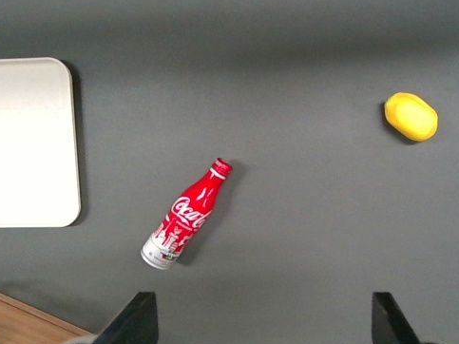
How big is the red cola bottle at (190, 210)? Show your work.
True size ≈ 19.6 cm
Edges: (150, 265), (226, 162)
Size in pixels = √((226 - 150)² + (265 - 162)²) = 128 px
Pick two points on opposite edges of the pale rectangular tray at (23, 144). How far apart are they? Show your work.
True size ≈ 27.8 cm
Edges: (28, 58), (28, 227)
Size in pixels = 227 - 58 = 169 px
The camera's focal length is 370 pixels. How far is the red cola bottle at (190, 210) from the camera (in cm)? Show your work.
Depth = focal length · true size / size in pixels = 370 · 19.6 / 128 = 56.7 cm
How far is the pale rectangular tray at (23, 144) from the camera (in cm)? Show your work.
Depth = focal length · true size / size in pixels = 370 · 27.8 / 169 = 60.9 cm
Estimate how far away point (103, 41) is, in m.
0.576
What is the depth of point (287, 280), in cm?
58.8
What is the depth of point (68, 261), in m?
0.609
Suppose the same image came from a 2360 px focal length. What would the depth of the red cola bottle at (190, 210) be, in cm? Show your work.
Depth = focal length · true size / size in pixels = 2360 · 19.6 / 128 = 361.4 cm
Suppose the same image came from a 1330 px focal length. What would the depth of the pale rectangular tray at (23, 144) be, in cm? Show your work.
Depth = focal length · true size / size in pixels = 1330 · 27.8 / 169 = 218.8 cm
